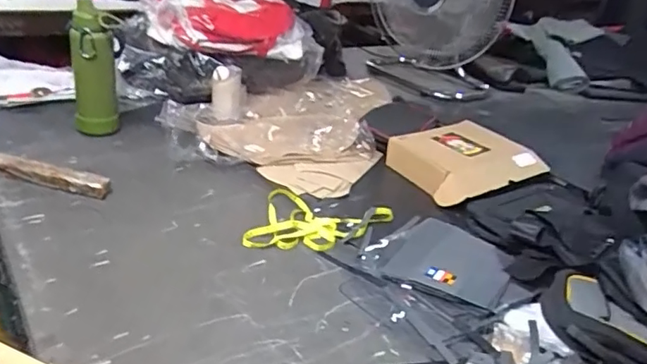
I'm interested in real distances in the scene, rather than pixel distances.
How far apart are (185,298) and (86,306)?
13.8 cm

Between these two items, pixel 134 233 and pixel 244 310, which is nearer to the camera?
pixel 244 310

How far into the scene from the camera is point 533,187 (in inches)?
49.31

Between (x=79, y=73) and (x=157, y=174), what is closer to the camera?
(x=157, y=174)

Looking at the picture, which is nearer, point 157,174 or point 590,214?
point 590,214

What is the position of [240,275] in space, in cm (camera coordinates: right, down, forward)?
(-13.4, 15.1, 88.6)

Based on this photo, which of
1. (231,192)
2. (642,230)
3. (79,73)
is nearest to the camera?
(642,230)

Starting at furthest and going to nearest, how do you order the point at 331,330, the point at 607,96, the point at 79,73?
the point at 607,96, the point at 79,73, the point at 331,330

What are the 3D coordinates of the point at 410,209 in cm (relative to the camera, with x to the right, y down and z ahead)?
(18.3, 5.8, 115.2)

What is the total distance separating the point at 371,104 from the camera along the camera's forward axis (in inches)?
67.25

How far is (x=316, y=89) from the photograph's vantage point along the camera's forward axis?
1748 mm

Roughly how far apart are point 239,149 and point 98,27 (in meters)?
0.427

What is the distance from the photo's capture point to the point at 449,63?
193.8 centimetres

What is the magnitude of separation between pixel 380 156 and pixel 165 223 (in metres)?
0.578

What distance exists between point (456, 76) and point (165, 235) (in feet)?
4.474

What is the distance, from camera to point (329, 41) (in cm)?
204.8

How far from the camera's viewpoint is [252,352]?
731mm

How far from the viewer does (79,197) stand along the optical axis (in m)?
1.078

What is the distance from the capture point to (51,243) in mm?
930

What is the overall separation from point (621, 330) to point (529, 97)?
1.416 meters

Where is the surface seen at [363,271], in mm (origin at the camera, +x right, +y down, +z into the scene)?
(67, 151, 919)

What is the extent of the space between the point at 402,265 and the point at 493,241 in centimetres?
22.9

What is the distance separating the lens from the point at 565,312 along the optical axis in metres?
0.745
